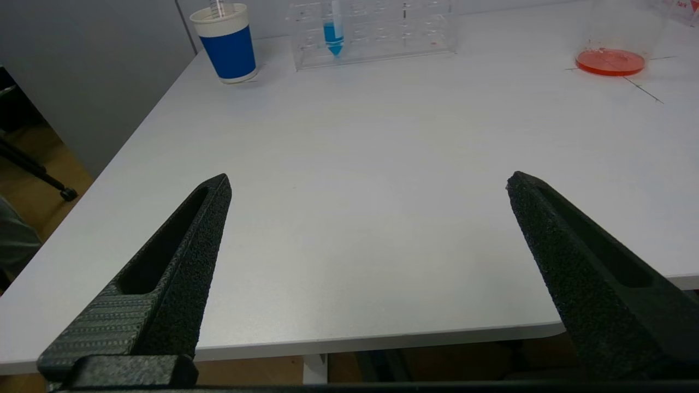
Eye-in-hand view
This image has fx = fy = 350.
Estimate the real-world distance between the point at 392,118 and the point at 357,292. [m] Format: JSON
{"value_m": 0.221}
How far back from the lens is the point at 360,99 in m? Format: JSON
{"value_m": 0.435}
Need depth of the point at 357,292 from the camera. [m] Format: JSON
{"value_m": 0.238}
Please report the distance between the lens and the point at 392,118. [m] Format: JSON
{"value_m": 0.393}
What's the depth to the point at 172,201 in m? Format: JSON
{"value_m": 0.334}
Between the point at 564,124 and the point at 43,69, how much farther out is the latter in m? Format: JSON
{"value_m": 0.448}
Camera distance of the point at 545,62 in m? Format: JSON
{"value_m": 0.449}
